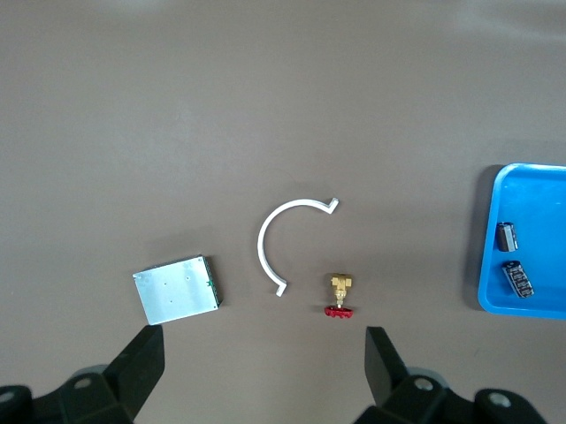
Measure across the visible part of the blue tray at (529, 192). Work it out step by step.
Actual size ~ 26.3 cm
Edges: (521, 163), (521, 315)
Apparent size = 315 - 163 = 152 px
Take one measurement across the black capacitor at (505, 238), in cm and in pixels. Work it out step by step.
Actual size ~ 4.9 cm
Edges: (503, 223), (508, 251)
Apparent size = sqrt((508 - 503)**2 + (251 - 223)**2) = 28 px
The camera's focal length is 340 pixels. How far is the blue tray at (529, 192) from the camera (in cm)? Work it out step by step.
Depth = focal length * actual size / apparent size = 340 * 26.3 / 152 = 58.8 cm
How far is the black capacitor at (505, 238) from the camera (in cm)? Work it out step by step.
Depth = focal length * actual size / apparent size = 340 * 4.9 / 28 = 59.5 cm
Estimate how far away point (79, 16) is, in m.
0.586
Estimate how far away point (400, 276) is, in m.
0.623
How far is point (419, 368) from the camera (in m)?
0.642
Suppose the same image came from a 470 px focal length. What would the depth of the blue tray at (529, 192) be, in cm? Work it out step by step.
Depth = focal length * actual size / apparent size = 470 * 26.3 / 152 = 81.3 cm
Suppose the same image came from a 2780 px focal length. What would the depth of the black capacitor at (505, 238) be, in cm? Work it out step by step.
Depth = focal length * actual size / apparent size = 2780 * 4.9 / 28 = 486.5 cm
